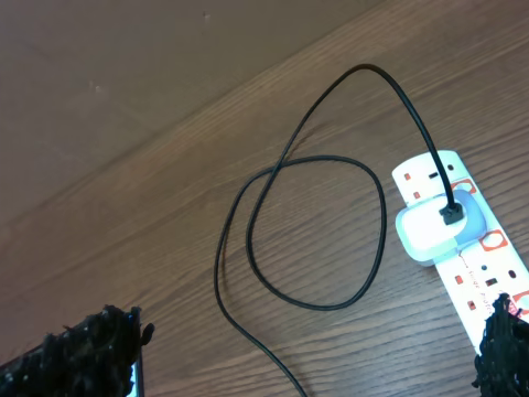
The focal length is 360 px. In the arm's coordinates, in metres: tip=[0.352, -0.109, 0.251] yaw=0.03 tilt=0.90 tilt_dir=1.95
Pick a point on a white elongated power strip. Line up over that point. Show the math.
White elongated power strip: at (482, 274)
Going straight down, the gripper lands at: (427, 341)
Gap right in the picture ≈ 0.053 m
Gap up in the picture ≈ 0.052 m
Picture right, in the arm's axes = (cos(yaw), sin(yaw)) = (cos(0.03), sin(0.03)) = (1.000, 0.030)
Picture up, in the arm's axes = (-sin(yaw), cos(yaw)) = (-0.030, 1.000)
Move = gap right × picture right + gap up × picture up = 0.053 × (1.000, 0.030) + 0.052 × (-0.030, 1.000) = (0.051, 0.054) m
Goal = tip + move = (0.352, -0.109) + (0.051, 0.054) = (0.403, -0.055) m
Length of the move = √(0.051² + 0.054²) = 0.074 m
Already lined up (within 0.02 m)? 0.074 ≥ 0.02, so no
